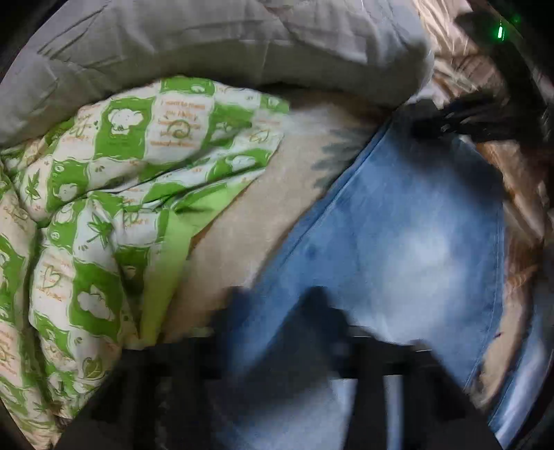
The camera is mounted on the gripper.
> How far is pixel x=107, y=159 from where the picture was taken?
A: 103 millimeters
B: 53 millimeters
C: 201 millimeters
D: 28 millimeters
A: 103 millimeters
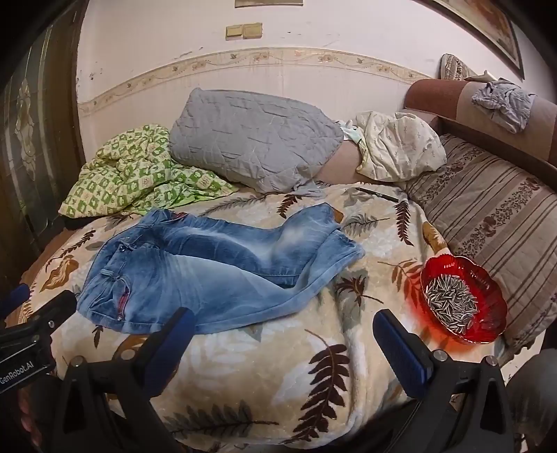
> How far is pixel x=231, y=411 from where the picture was taken?
A: 94 millimeters
B: 196 millimeters
B: 196 millimeters
